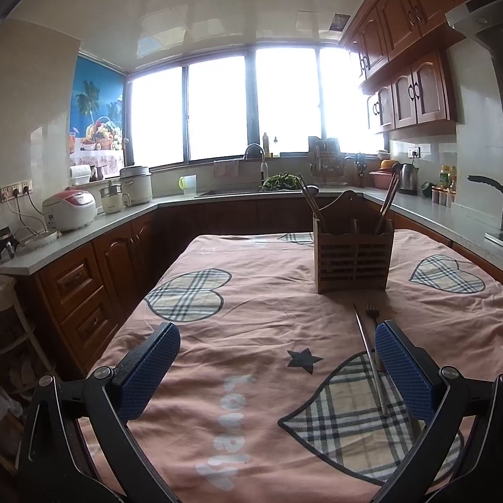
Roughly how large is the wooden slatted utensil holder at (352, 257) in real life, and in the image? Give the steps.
True span ≈ 18.9 cm
Edges: (352, 191), (355, 289)
Span in pixels = √((355 − 352)² + (289 − 191)²) = 98 px
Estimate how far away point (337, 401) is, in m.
0.218
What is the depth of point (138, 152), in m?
2.063
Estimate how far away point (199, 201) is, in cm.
150.2
